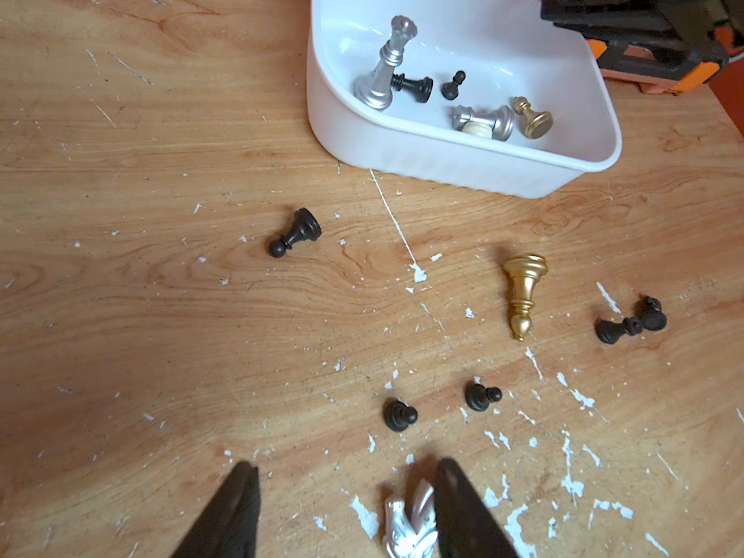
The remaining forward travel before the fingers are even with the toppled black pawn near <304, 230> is 16.2 cm.
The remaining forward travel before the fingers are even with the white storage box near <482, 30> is 33.8 cm.
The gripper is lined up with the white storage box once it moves 12.3 cm to the right and 9.3 cm up.
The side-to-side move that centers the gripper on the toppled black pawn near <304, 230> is 2.4 cm to the left.
